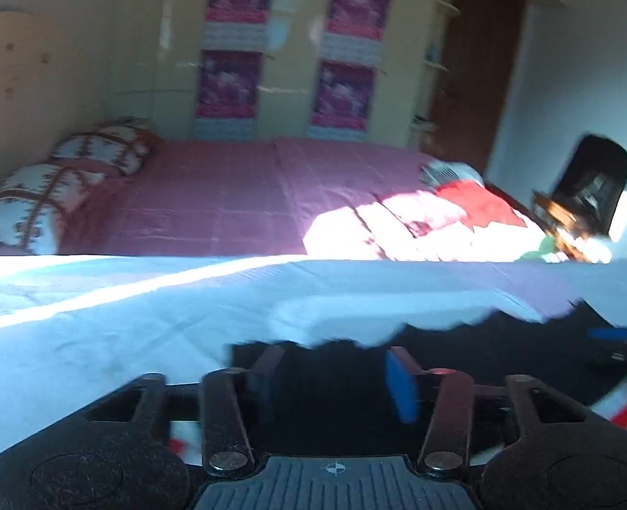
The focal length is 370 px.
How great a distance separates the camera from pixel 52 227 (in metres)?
0.68

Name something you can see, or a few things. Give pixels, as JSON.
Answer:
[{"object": "small dark navy garment", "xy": [459, 360]}]

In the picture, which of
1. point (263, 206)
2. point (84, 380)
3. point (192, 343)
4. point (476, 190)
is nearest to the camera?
point (84, 380)

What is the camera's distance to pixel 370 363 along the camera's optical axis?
0.22 meters

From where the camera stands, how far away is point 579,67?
81.63 inches

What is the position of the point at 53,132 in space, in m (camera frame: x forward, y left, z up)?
(1.181, 1.089, 0.513)

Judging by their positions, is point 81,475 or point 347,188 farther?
point 347,188

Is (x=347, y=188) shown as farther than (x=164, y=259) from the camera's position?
Yes

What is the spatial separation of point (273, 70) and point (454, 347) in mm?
2223

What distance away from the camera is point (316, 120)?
2308 mm

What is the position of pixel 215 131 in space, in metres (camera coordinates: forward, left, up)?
(2.194, 0.627, 0.783)

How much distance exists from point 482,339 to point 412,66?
245.1 centimetres

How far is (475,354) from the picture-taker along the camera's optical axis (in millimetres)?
241

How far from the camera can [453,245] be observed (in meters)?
1.00

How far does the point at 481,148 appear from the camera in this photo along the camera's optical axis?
318.1 centimetres

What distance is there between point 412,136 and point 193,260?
2752 millimetres

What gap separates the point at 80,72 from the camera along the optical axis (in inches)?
53.34

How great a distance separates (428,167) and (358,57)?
112.4 centimetres
